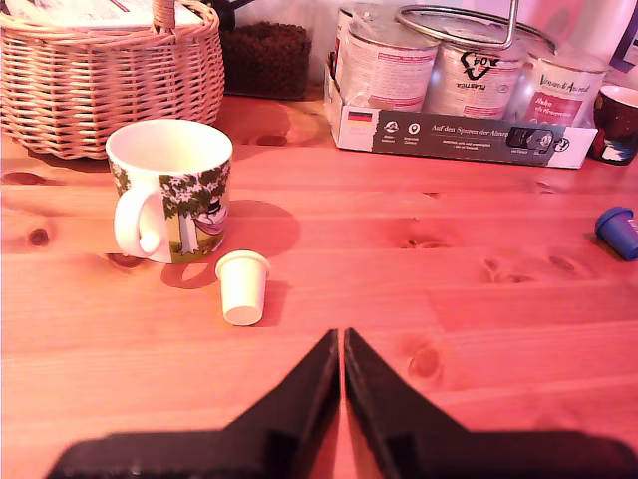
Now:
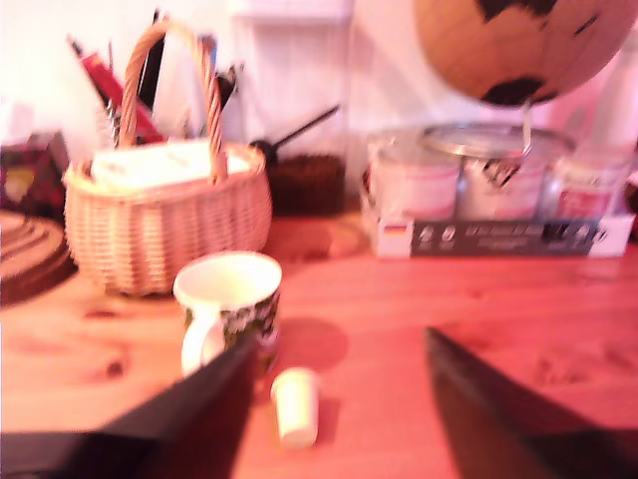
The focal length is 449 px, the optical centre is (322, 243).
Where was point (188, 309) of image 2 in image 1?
[123, 172]
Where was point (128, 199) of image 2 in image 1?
[50, 35]
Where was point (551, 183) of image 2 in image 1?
[526, 84]
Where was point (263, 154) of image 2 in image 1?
[218, 12]
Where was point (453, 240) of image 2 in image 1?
[418, 136]
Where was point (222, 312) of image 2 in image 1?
[163, 178]
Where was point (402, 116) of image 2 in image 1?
out of view
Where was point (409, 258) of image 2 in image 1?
[371, 151]
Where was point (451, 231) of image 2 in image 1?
[417, 125]
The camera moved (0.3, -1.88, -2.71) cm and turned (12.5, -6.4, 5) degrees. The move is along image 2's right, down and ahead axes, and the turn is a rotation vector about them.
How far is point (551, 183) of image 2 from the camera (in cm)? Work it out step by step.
Same point in image 1: (526, 84)
Lens distortion: small
With the camera's turn undone = (526, 84) rotated by (-12.5, 6.4, -5) degrees = (565, 163)
Parallax in y = 163 - 183 = -20 px
Pixels from centre = 163 - 243 = -80 px
Depth = (focal length * move down - pixels from centre * move ahead) / parallax = (449 * (-1.88) - (-80) * (-2.71)) / (-20) = (-844.12 - 216.8) / (-20) = -1060.92 / (-20) = 53.0 cm
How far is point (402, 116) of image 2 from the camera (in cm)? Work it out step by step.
Same point in image 1: out of view, so can't triangulate
Depth by eye ≈ 71.4 cm
